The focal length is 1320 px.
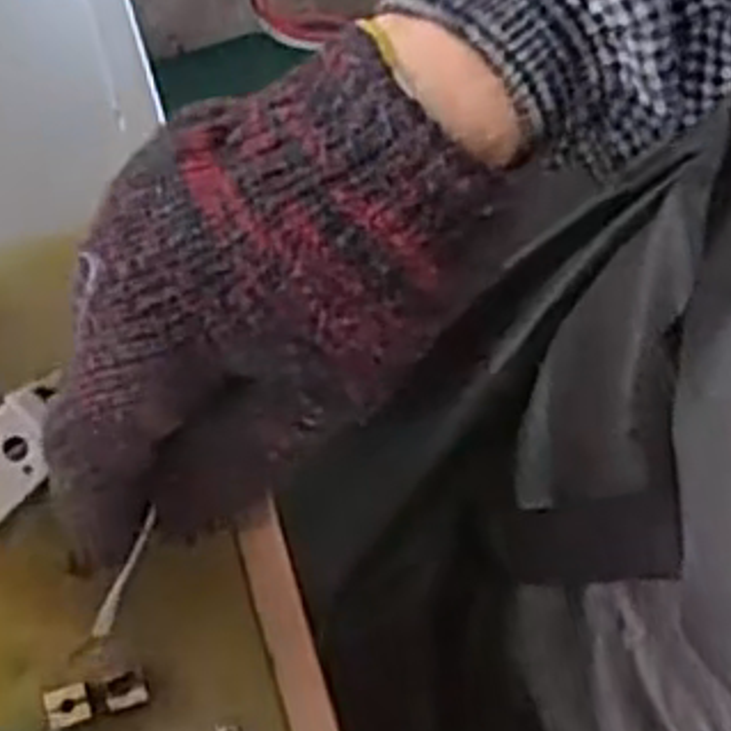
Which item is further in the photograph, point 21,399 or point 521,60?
point 21,399

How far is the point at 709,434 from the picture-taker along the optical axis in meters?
0.303

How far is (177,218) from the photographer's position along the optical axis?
12.00 inches

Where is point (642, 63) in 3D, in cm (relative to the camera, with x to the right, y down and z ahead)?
(6.5, -7.1, 31.1)

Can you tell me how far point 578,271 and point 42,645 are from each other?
0.252m

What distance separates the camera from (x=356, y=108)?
30.4cm

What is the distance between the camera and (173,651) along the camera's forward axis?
0.395 m

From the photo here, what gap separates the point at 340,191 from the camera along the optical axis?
301mm

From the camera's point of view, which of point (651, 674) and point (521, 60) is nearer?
point (521, 60)

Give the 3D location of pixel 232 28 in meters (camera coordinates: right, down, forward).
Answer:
(-0.136, -0.348, 1.331)

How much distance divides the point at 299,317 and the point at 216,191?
3.6 centimetres

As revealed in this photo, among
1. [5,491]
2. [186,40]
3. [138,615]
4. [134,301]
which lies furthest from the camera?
[186,40]

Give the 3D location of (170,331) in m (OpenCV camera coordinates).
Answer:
(-0.044, -0.008, 0.296)

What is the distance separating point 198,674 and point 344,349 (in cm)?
13.6

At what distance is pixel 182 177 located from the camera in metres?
0.311

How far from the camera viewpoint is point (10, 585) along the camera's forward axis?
1.297 ft

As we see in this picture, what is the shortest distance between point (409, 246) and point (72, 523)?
11.7 centimetres

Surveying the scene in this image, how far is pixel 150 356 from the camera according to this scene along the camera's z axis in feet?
0.981

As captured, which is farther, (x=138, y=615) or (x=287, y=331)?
(x=138, y=615)

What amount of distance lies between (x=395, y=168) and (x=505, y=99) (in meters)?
0.032

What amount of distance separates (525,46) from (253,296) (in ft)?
0.284

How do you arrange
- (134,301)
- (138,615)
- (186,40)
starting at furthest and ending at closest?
(186,40), (138,615), (134,301)

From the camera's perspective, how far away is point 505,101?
1.011ft
